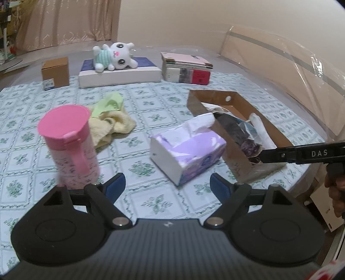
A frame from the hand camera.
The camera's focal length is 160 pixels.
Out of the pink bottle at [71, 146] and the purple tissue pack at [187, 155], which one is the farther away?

the purple tissue pack

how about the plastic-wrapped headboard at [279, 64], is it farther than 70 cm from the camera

yes

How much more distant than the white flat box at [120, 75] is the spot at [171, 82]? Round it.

12 cm

